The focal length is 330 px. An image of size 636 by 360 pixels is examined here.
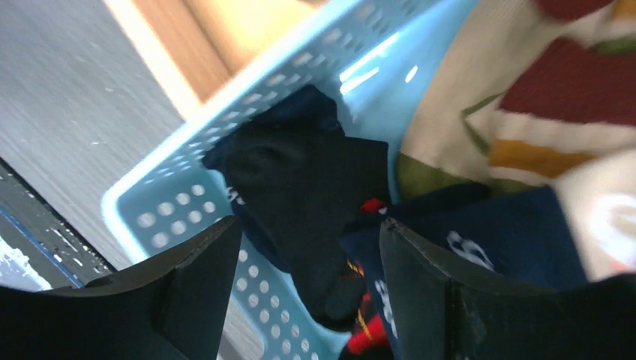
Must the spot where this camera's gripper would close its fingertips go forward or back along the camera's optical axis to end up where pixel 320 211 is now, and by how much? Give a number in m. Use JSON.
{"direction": "forward", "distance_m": 0.047}

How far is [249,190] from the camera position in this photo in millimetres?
190

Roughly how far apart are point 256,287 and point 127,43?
208 mm

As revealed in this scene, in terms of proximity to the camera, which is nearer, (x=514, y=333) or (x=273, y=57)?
(x=514, y=333)

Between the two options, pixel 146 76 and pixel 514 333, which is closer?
pixel 514 333

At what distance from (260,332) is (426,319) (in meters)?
0.17

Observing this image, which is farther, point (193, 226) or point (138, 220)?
point (193, 226)

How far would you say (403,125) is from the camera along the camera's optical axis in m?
0.19

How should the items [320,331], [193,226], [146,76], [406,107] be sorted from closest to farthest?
[406,107] < [193,226] < [146,76] < [320,331]

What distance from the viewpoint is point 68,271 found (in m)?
0.38

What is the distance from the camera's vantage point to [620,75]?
0.12 metres

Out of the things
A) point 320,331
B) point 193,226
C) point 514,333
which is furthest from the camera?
point 320,331

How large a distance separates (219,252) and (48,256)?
0.39 meters

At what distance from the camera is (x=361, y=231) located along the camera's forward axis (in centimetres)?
17.4

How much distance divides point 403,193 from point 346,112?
0.06 meters

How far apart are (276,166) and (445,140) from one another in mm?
96

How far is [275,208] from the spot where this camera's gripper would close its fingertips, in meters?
0.05

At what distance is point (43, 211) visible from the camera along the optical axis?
0.36 m

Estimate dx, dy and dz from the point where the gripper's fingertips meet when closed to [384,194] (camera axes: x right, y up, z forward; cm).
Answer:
(4.4, 1.2, 4.0)

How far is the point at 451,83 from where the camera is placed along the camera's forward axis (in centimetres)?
17.1

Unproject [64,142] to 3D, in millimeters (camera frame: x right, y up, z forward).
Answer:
(-238, 39, 305)

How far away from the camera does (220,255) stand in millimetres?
117

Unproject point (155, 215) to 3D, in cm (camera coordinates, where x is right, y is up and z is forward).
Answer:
(-9.9, -2.0, 20.3)

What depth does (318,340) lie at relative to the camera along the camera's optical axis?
0.27m

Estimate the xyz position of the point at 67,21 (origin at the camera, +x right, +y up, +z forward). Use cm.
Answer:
(-19.5, 12.9, 25.5)

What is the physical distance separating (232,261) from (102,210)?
25.6 centimetres

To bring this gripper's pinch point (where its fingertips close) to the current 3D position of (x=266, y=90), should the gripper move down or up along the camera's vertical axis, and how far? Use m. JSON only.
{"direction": "up", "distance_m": 0.061}
